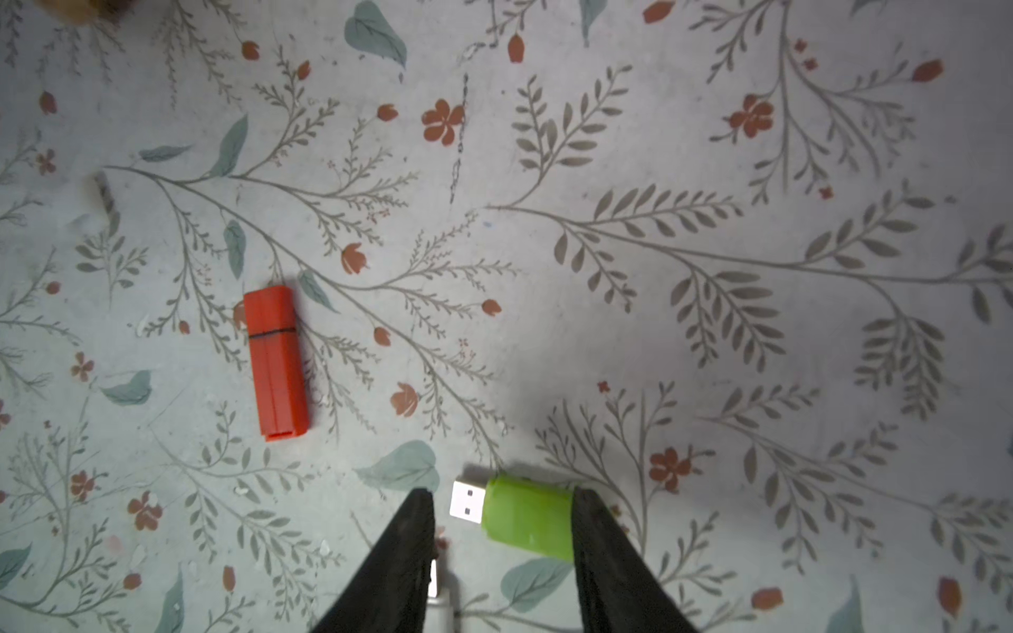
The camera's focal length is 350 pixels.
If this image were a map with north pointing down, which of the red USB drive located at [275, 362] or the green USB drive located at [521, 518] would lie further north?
the green USB drive
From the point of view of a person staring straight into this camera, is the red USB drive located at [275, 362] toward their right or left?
right
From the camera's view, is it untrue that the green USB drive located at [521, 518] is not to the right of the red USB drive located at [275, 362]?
yes
